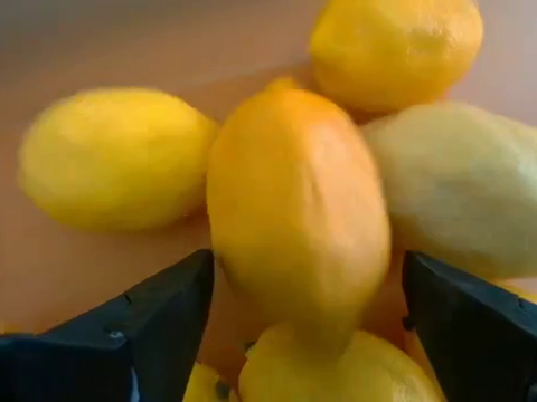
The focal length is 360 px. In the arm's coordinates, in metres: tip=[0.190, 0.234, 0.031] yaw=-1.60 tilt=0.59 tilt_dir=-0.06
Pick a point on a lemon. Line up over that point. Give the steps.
Lemon: pixel (118, 143)
Going straight down, the gripper lands at: (309, 267)
Error right in the image ≈ -0.059 m
Error up in the image ≈ 0.037 m
Image right, in the arm's axes = (cos(yaw), sin(yaw)) = (cos(-1.60), sin(-1.60)) = (-0.029, -1.000)
Image up, in the arm's axes = (-sin(yaw), cos(yaw)) = (1.000, -0.029)
Move = error right × image right + error up × image up = -0.059 × (-0.029, -1.000) + 0.037 × (1.000, -0.029) = (0.039, 0.058) m
New position = tip + move = (0.190, 0.234) + (0.039, 0.058) = (0.229, 0.292) m
Distance to move = √(0.039² + 0.058²) = 0.070 m
Lined up before the move (within 0.02 m)? 0.070 ≥ 0.02, so no
